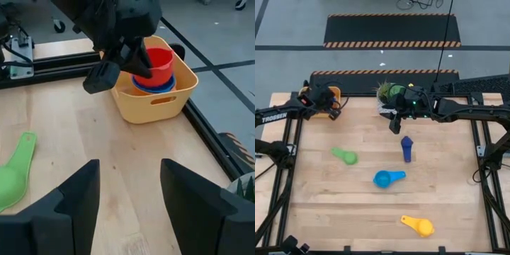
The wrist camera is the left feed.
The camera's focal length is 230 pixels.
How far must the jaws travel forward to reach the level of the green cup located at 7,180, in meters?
0.176m
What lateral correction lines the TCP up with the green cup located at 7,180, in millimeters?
149mm left
